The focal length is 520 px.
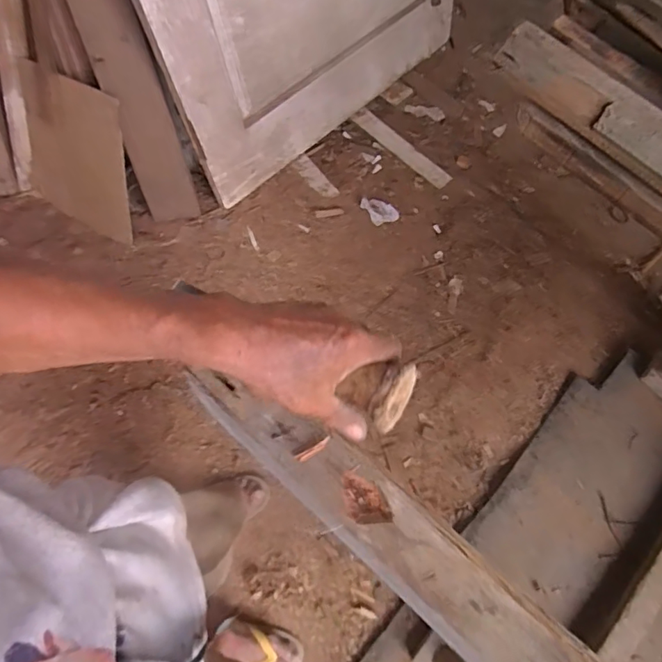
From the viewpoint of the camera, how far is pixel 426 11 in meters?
1.343

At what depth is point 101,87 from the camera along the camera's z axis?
1.139 metres

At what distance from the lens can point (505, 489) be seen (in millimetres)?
1160

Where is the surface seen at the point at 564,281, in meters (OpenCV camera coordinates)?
(0.618, -0.130, 1.362)

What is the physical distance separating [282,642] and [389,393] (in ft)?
3.140

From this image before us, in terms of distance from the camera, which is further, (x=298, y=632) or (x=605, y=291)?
(x=605, y=291)

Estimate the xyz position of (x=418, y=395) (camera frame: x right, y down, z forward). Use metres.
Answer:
(0.212, 0.155, 1.266)

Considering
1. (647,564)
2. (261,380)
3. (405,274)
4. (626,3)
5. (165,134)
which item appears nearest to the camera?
(261,380)

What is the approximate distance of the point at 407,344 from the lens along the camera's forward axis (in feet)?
4.315

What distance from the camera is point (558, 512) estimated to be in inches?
44.21

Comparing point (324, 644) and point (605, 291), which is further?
point (605, 291)

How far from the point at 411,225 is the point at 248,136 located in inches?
19.28

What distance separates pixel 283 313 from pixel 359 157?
1231mm

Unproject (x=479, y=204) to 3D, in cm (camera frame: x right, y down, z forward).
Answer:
(41.7, -35.5, 144.1)

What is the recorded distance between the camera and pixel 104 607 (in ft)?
1.121

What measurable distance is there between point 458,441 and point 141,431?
2.464ft

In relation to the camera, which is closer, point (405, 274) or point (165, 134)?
point (165, 134)

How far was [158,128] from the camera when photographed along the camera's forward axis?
1.218 metres

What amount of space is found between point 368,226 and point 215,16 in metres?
0.620

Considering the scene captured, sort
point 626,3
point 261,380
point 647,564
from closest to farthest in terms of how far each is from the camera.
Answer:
point 261,380
point 626,3
point 647,564

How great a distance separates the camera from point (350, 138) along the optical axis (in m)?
1.521

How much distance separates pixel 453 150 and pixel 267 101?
1.850 ft

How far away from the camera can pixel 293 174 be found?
4.863 ft
